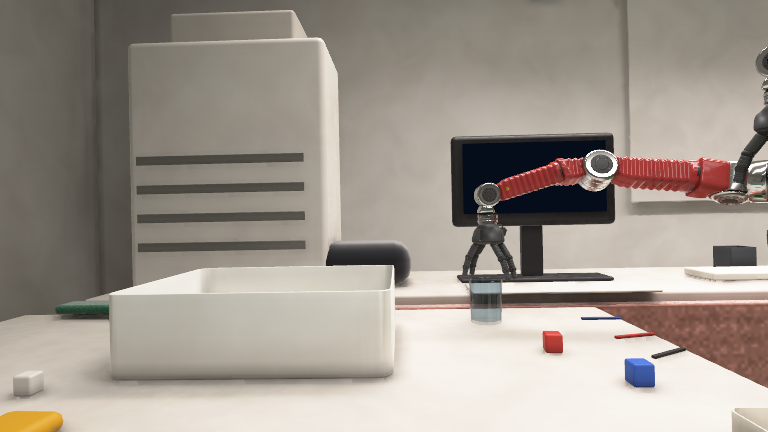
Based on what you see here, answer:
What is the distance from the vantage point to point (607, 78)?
3458 millimetres

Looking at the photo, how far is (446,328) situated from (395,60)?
8.756 ft

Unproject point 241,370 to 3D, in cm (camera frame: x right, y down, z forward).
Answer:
(-29.2, 31.7, 93.3)

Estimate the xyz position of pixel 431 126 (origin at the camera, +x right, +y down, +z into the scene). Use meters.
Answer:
(0.366, -0.689, 3.501)

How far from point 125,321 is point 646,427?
0.97 m

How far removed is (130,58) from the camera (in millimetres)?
2051

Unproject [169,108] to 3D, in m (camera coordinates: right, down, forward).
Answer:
(-0.964, -0.483, 2.044)

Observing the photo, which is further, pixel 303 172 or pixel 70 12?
pixel 70 12

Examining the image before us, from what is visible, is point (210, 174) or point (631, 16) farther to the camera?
point (631, 16)

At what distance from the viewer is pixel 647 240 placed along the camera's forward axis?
3.45 metres

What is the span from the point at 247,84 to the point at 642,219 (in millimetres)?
3001

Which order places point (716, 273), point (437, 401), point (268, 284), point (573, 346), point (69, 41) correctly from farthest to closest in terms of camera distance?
point (69, 41), point (716, 273), point (268, 284), point (573, 346), point (437, 401)

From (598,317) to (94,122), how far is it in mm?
3790

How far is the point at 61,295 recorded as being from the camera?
3.18 metres

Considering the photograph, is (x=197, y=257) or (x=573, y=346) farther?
(x=197, y=257)

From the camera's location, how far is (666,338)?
1.75 meters

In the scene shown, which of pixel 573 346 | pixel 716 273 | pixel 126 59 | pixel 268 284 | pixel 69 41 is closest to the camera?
pixel 573 346

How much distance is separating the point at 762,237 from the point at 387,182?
112.41 inches

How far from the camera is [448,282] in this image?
7.042 feet

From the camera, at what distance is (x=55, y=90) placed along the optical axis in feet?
10.37

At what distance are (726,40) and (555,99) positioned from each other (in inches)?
50.78

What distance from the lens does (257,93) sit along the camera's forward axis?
203.1 centimetres

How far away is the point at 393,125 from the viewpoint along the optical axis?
138.21 inches
